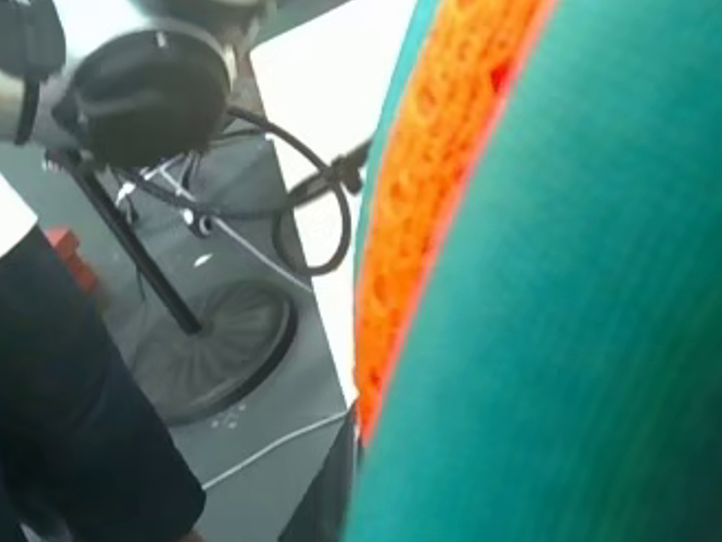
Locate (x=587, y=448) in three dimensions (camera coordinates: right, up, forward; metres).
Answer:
(0.014, -0.011, 0.050)

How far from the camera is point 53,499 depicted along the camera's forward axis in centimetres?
75.8

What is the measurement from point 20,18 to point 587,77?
0.30 m

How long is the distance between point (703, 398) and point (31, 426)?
0.73m

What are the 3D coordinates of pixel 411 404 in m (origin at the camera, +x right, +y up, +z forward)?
(0.003, -0.009, 0.057)

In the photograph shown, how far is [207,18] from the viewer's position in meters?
0.32

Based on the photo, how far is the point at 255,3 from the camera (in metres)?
0.33

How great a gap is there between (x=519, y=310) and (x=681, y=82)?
0.02 m

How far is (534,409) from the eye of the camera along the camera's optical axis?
5.1 centimetres

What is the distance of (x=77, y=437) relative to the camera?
2.419ft

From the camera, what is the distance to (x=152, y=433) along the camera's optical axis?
0.81 metres

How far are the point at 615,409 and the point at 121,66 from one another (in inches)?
11.69

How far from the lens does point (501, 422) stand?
5.2cm

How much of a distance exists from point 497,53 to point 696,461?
35 millimetres

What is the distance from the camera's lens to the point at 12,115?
0.32m

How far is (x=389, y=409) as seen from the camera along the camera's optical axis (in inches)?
2.35

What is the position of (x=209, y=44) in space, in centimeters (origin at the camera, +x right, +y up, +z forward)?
(-5.5, 8.3, 32.8)

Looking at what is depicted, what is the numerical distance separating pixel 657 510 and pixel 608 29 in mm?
29
